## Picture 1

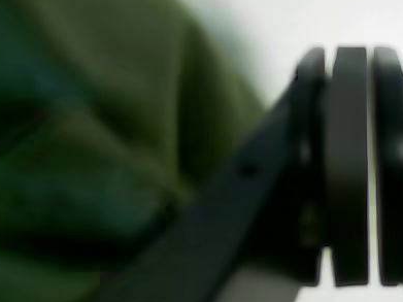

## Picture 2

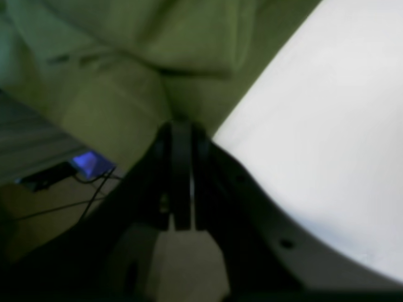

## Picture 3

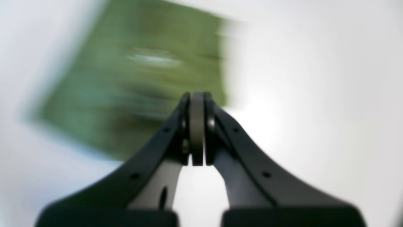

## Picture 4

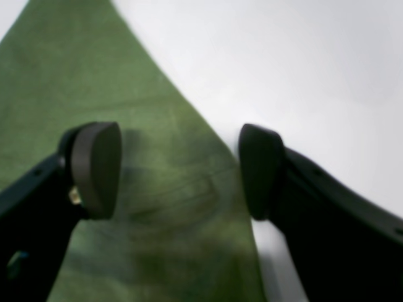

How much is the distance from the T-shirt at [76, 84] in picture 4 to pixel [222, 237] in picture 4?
The direct distance between the T-shirt at [76, 84] in picture 4 and pixel [222, 237] in picture 4 works out to 14.1cm.
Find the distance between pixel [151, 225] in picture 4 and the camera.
Measured from the camera, pixel [151, 225] in picture 4 is 14.2cm away.
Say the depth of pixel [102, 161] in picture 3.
From the look of it, pixel [102, 161] in picture 3 is 25.3cm from the camera.
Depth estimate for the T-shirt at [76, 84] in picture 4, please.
From the lens, the T-shirt at [76, 84] in picture 4 is about 15.2cm away.
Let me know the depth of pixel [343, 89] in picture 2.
Pixel [343, 89] in picture 2 sits 14.2cm from the camera.
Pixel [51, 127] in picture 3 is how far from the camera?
Pixel [51, 127] in picture 3 sits 24.9cm from the camera.
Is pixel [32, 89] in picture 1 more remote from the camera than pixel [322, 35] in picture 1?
no
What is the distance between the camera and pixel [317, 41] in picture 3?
Pixel [317, 41] in picture 3 sits 28.1cm from the camera.
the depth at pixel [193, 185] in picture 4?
Pixel [193, 185] in picture 4 lies at roughly 14.1cm from the camera.
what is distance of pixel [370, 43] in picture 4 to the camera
From the lens, pixel [370, 43] in picture 4 is about 14.7cm away.
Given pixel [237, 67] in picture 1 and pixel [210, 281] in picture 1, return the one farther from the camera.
Seen from the camera, of pixel [237, 67] in picture 1 and pixel [210, 281] in picture 1 the further one is pixel [237, 67] in picture 1.
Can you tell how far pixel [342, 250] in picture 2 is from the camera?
From where the picture was taken, pixel [342, 250] in picture 2 is about 16.8cm away.
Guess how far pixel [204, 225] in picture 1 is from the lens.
The distance from the camera to pixel [204, 225] in picture 1 is 7.6cm.
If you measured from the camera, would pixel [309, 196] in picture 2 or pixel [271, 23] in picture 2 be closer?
Comparing pixel [309, 196] in picture 2 with pixel [271, 23] in picture 2, the nearer to the camera is pixel [271, 23] in picture 2.
